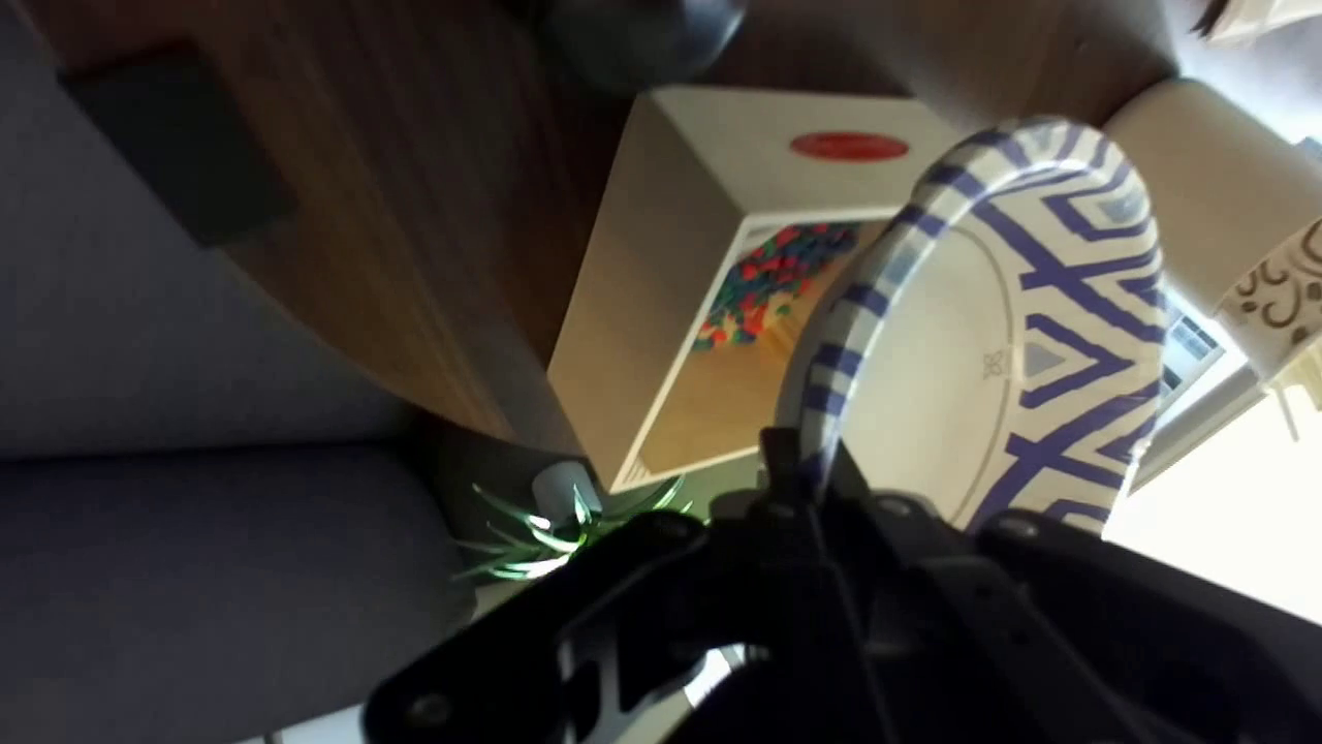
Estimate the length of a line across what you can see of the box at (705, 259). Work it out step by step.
Physical span: about 15.2 cm
Endpoints: (583, 447), (813, 95)
Span in pixels = sqrt((813 - 583)^2 + (447 - 95)^2) = 420 px
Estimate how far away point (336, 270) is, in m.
0.229
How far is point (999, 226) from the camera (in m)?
0.189
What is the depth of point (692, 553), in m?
0.115
